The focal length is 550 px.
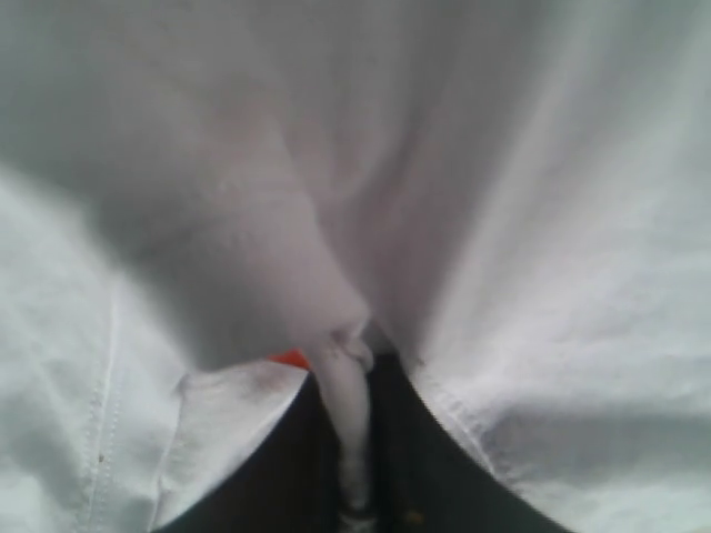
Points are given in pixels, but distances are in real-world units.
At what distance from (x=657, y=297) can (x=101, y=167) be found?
106mm

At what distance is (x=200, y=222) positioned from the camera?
0.106 m

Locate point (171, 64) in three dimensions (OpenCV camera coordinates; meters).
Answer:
(-0.033, -0.033, 0.100)

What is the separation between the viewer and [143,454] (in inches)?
4.95

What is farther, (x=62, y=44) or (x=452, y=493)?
(x=62, y=44)

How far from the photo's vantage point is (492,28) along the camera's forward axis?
0.091 metres

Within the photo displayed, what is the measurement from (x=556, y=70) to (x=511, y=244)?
3.0cm

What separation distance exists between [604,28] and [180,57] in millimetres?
72

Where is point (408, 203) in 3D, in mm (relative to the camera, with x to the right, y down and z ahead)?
(10, -7, 99)

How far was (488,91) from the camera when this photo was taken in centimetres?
9.2

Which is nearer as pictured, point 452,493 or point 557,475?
point 452,493

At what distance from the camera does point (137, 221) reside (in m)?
0.109

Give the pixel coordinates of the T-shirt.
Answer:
(350, 412)

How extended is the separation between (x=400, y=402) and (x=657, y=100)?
65 millimetres

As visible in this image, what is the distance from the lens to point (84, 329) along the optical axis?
0.119 metres

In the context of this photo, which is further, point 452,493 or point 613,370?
point 613,370

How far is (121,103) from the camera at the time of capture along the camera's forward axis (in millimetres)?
102

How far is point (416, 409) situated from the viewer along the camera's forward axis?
0.301 feet
